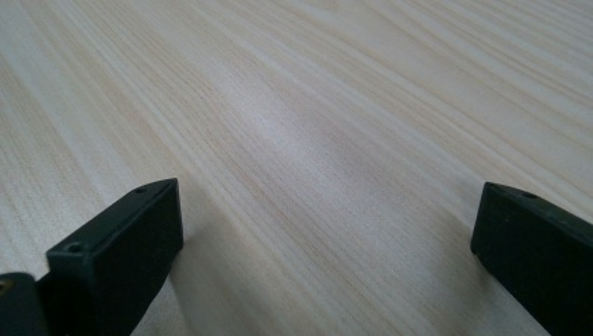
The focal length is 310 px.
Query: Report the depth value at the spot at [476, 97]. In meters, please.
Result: 0.124
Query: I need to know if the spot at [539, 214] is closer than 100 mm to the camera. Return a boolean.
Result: true
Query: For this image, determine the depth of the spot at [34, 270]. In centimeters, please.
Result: 9.3
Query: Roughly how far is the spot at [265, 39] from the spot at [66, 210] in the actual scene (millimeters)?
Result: 105
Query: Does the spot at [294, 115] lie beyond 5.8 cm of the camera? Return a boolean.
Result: true
